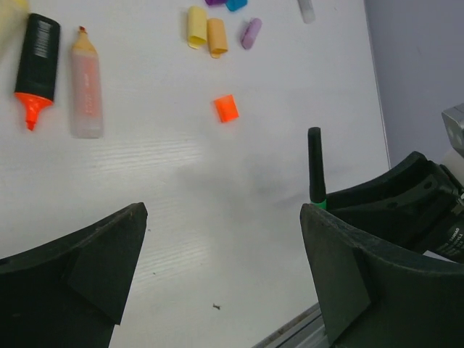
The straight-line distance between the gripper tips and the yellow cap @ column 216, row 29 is 28.4 centimeters.
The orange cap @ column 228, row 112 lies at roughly 35.7 centimeters from the camera.
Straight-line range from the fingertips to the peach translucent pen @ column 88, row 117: 17.6 centimeters.
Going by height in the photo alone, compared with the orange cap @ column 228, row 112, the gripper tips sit lower.
